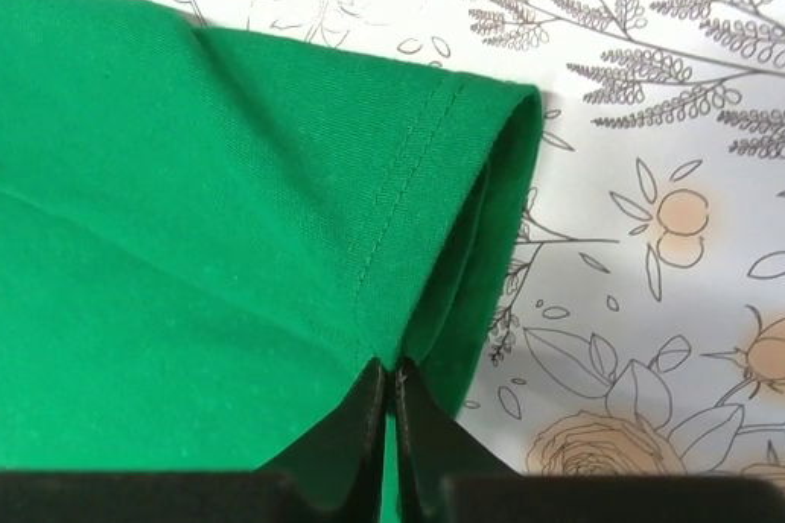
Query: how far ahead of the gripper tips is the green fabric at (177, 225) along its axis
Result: About 5.8 centimeters.
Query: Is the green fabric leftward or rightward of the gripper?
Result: Left.
